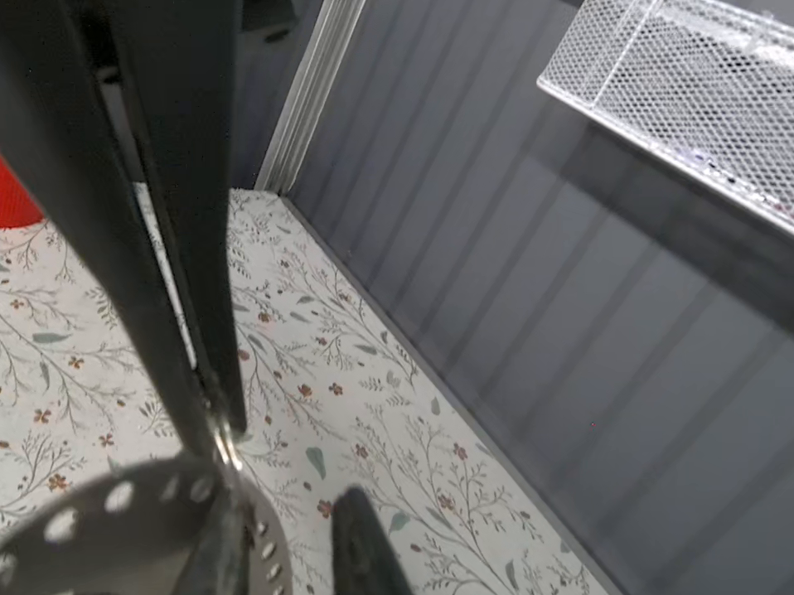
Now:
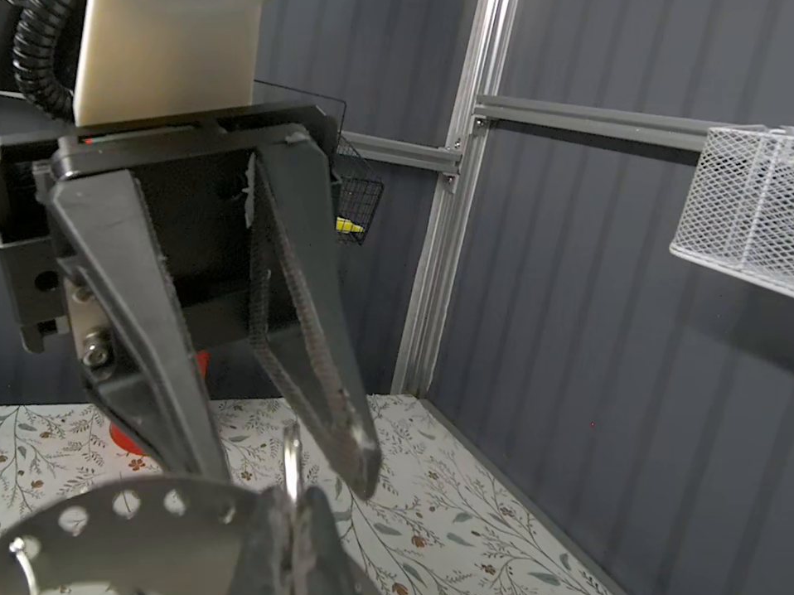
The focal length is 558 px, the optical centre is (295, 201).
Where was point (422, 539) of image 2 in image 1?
[268, 315]
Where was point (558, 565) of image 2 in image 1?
[378, 340]
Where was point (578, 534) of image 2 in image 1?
[399, 317]
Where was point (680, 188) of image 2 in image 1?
[558, 26]
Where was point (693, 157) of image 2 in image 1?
out of view
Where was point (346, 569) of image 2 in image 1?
on the gripper
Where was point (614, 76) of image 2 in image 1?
out of view
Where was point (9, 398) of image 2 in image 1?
out of view
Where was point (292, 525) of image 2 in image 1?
on the gripper
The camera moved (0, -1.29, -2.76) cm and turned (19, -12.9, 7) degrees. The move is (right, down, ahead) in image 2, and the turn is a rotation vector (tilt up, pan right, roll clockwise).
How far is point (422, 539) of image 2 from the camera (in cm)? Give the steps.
Same point in image 1: (268, 315)
Lens distortion: small, but non-square pixels can throw off triangulation
Estimated depth ≈ 61.0 cm
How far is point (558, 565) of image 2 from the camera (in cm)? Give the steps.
Same point in image 1: (378, 340)
Lens distortion: small, but non-square pixels can throw off triangulation
Estimated depth ≈ 61.3 cm
